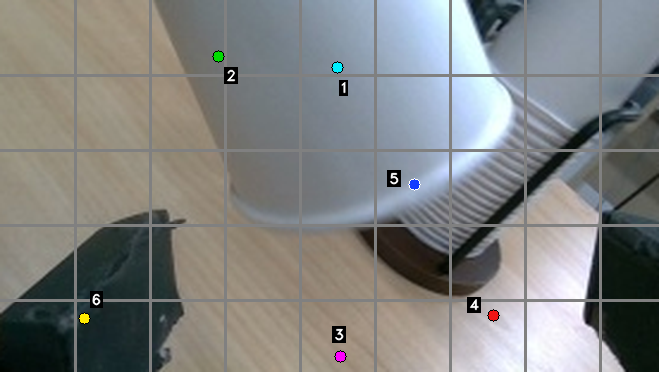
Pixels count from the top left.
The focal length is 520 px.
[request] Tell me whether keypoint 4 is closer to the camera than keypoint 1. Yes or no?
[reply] No
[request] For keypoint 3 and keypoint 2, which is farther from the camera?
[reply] Keypoint 3
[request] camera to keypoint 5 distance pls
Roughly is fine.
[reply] About 107 millimetres
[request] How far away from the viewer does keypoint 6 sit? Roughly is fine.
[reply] About 64 millimetres
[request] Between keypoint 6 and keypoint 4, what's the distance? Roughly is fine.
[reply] About 269 millimetres
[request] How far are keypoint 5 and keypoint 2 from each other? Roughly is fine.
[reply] About 47 millimetres
